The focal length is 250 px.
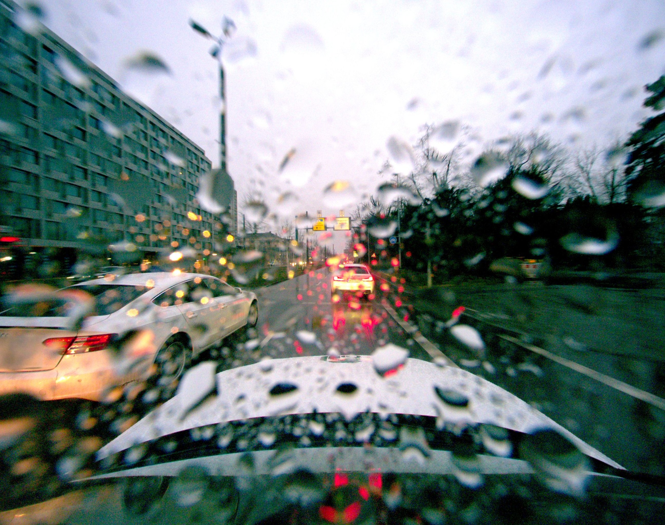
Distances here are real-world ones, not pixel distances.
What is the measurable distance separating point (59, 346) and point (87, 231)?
4972 cm

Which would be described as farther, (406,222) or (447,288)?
(406,222)

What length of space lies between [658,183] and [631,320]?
126 feet

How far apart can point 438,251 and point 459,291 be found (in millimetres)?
4990

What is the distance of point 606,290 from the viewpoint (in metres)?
10.7

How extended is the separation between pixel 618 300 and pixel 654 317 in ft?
9.85

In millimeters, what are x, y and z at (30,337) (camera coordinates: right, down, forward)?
(-2374, 583, 1925)

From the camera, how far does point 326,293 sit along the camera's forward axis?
974 cm

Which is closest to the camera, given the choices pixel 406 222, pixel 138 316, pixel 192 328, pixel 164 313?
pixel 138 316

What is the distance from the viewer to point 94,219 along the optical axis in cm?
3822

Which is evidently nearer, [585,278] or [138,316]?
[138,316]

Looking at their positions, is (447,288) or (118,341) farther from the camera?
(447,288)

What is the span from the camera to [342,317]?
9.63 meters

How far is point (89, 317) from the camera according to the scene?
2.30 m

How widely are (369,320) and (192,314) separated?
280 inches

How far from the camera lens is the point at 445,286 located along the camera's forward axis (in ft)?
46.9

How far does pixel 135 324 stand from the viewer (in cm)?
258

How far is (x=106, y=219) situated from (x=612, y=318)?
2222 inches

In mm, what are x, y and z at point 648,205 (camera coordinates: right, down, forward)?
(32371, -5663, 25843)

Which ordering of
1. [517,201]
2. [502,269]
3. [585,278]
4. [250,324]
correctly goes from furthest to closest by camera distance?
[517,201] > [502,269] > [585,278] > [250,324]

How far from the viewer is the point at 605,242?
102 ft

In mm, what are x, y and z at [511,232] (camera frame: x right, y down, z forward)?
(24494, -4030, 35009)

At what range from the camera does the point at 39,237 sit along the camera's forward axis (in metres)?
13.7
